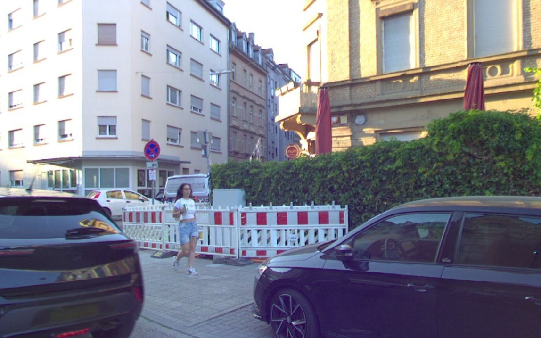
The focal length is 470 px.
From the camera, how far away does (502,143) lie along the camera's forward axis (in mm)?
7447

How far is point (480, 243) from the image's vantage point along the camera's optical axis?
3.58 metres

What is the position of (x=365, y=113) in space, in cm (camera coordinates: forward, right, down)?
(1664, 330, -188)

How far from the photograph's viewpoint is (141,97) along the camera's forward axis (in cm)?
2951

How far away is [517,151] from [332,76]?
10542 millimetres

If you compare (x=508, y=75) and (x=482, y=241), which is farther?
(x=508, y=75)

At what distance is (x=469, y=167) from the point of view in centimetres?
785

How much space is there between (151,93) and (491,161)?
85.5 ft

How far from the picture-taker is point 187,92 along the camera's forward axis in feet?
117

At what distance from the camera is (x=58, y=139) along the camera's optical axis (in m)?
29.7

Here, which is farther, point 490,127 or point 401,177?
point 401,177

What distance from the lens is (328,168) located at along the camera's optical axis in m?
9.38

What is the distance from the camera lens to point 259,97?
52.4 m

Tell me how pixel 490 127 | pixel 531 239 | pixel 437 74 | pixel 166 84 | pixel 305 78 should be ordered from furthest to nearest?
pixel 166 84 > pixel 305 78 > pixel 437 74 > pixel 490 127 > pixel 531 239

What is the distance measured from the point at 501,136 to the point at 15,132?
34.4 metres

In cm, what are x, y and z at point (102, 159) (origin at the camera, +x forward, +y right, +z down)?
(2702, -985, -54)

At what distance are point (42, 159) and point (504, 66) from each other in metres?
27.7

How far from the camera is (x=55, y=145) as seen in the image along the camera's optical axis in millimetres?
29756

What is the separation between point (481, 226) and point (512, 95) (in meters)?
11.8

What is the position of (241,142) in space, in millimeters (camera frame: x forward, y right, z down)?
(46772, -2955, -2536)

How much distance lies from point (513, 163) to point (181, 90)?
29.8 metres

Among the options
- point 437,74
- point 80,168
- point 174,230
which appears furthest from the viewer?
point 80,168

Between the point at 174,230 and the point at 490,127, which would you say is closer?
the point at 490,127
